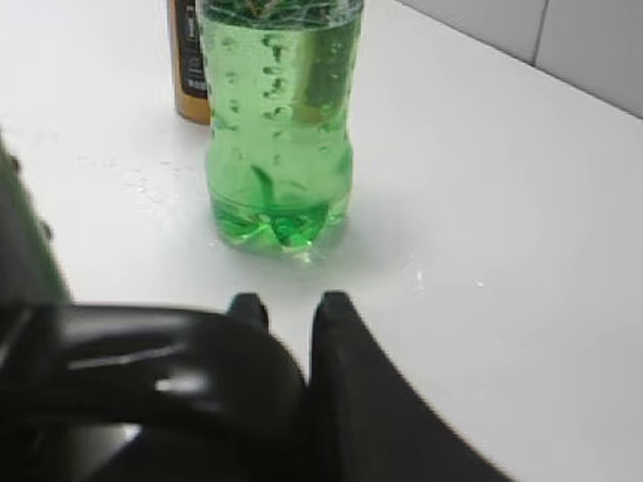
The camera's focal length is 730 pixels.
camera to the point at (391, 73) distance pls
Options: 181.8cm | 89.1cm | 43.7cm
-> 43.7cm
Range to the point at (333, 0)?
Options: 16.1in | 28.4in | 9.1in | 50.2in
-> 9.1in
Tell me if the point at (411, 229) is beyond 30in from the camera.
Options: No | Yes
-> No
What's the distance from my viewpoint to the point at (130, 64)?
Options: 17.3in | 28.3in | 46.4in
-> 17.3in
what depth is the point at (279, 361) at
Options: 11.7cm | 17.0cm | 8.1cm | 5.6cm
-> 8.1cm
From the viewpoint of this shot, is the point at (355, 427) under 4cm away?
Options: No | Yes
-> No
